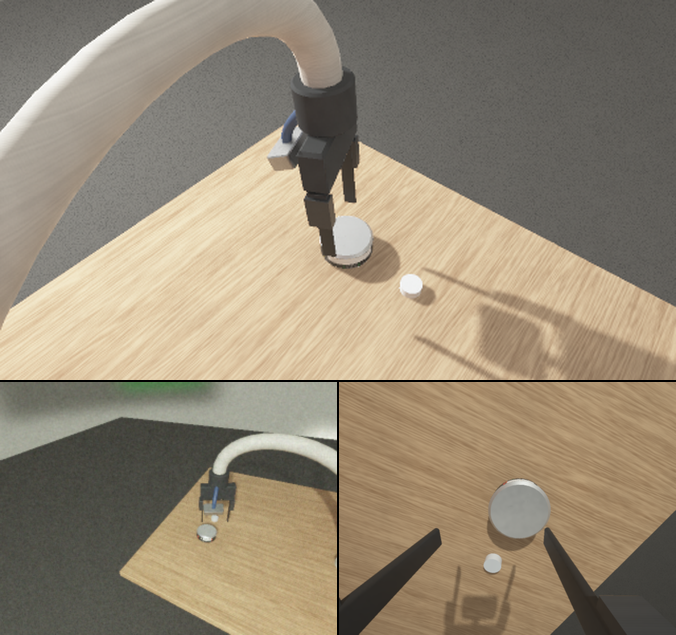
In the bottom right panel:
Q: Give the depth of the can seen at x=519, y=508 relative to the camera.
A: It's roughly 165 mm from the lens.
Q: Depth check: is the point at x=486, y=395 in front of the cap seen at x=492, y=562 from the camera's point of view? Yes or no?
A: Yes.
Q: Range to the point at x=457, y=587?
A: Its depth is about 274 mm.
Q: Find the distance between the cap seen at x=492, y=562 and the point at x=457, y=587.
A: Just about 122 mm.
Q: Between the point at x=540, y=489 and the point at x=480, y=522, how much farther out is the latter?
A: It's 57 mm farther away.
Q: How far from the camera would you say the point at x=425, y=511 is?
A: Close to 213 mm.
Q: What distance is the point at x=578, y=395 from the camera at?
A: It's 148 mm away.
